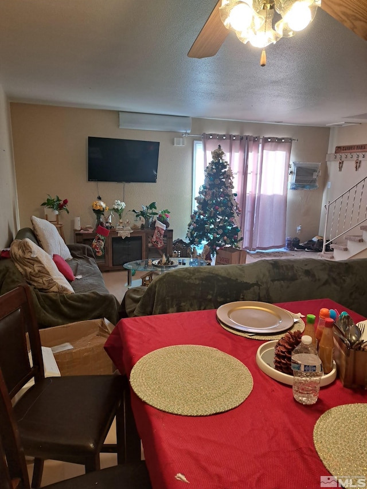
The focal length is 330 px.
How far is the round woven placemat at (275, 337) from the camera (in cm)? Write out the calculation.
Edge pixels: (223, 329), (304, 322)
True span ≈ 29.3 cm
Span in pixels = √((304 - 223)² + (329 - 322)²) = 81 px
Depth = focal length · true span / span in pixels = 330 · 29.3 / 81 = 119.4 cm
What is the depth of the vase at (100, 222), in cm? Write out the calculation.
Edge pixels: (97, 212), (98, 228)
True span ≈ 25.0 cm
Span in pixels = √((98 - 97)² + (228 - 212)²) = 16 px
Depth = focal length · true span / span in pixels = 330 · 25.0 / 16 = 515.6 cm
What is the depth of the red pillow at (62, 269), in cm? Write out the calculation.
Edge pixels: (53, 254), (74, 280)
True span ≈ 30.8 cm
Span in pixels = √((74 - 53)² + (280 - 254)²) = 33 px
Depth = focal length · true span / span in pixels = 330 · 30.8 / 33 = 308.0 cm
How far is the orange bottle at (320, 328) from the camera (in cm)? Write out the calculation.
Edge pixels: (325, 308), (318, 343)
True span ≈ 10.8 cm
Span in pixels = √((325 - 318)² + (343 - 308)²) = 36 px
Depth = focal length · true span / span in pixels = 330 · 10.8 / 36 = 99.0 cm
